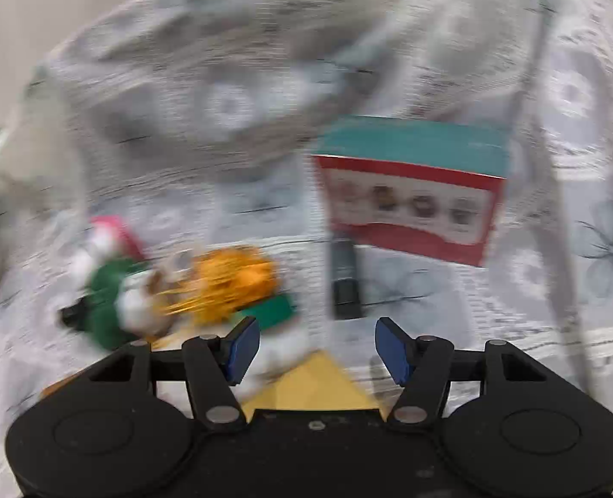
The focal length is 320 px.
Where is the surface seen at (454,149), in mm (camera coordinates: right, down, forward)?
(99, -67, 191)

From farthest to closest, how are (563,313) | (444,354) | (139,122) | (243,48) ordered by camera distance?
(139,122), (243,48), (563,313), (444,354)

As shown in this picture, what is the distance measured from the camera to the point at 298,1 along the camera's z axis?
0.705ft

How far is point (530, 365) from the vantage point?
0.066 metres

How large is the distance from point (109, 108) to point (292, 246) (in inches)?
10.04

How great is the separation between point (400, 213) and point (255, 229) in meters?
0.157

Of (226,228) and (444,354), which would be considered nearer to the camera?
(444,354)

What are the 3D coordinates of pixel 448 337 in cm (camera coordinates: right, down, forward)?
(9.8, 6.2, 20.0)

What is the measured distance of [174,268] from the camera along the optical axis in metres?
0.266

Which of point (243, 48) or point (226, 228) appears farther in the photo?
point (226, 228)

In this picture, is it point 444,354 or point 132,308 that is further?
point 132,308

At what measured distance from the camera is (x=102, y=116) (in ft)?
0.929

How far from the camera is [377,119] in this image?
0.244m

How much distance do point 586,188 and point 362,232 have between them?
18.3 cm

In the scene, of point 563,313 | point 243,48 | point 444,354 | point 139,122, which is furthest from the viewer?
point 139,122

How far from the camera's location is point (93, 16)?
24.1cm

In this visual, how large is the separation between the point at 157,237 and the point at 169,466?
1.120 feet

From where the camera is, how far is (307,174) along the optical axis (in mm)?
326

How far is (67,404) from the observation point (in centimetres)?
4.8

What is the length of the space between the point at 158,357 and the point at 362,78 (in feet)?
0.890

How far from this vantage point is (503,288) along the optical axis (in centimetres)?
21.3

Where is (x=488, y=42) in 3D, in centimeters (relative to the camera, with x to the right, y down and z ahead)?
(15.4, -17.7, 19.8)

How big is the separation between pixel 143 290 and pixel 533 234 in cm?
32.3
